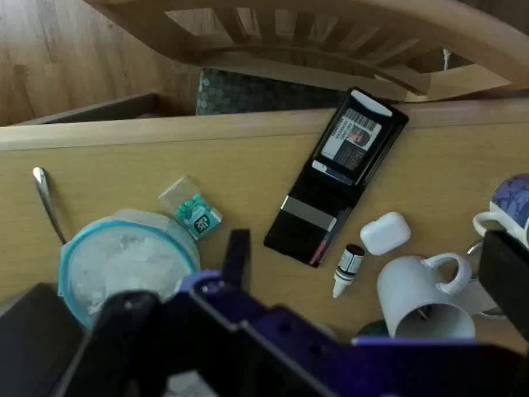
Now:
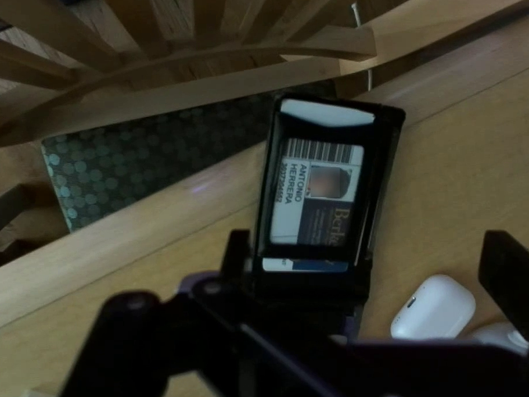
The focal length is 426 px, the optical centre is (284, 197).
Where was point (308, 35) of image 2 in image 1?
[387, 66]
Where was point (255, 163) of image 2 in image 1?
[328, 115]
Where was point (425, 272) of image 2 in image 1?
[391, 209]
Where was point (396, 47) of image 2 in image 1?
[438, 93]
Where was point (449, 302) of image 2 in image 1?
[395, 227]
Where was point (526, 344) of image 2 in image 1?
[426, 263]
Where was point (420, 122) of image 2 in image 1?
[416, 128]
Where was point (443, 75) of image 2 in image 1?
[438, 110]
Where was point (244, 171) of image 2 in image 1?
[322, 116]
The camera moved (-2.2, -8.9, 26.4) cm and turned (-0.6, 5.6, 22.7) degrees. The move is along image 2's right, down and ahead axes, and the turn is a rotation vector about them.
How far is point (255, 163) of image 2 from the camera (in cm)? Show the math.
Match in image 1: (328, 115)
Lens distortion: small
Corrected for the turn = (328, 115) rotated by (0.6, -5.6, -22.7) degrees = (251, 108)
Shift in y = 108 - 163 = -55 px
Pixels from centre = 108 - 197 = -89 px
Depth = (focal length · move down - pixels from centre · move ahead) / shift = (426 · (-8.9) - (-89) · 26.4) / (-55) = (-3791.4 - (-2349.6)) / (-55) = -1441.8 / (-55) = 26.2 cm
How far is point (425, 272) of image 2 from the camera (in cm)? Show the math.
Match in image 1: (391, 209)
Lens distortion: small
Corrected for the turn = (391, 209) rotated by (0.6, -5.6, -22.7) degrees = (344, 171)
Shift in y = 171 - 272 = -101 px
Pixels from centre = 171 - 197 = -26 px
Depth = (focal length · move down - pixels from centre · move ahead) / shift = (426 · (-8.9) - (-26) · 26.4) / (-101) = (-3791.4 - (-686.4)) / (-101) = -3105 / (-101) = 30.7 cm
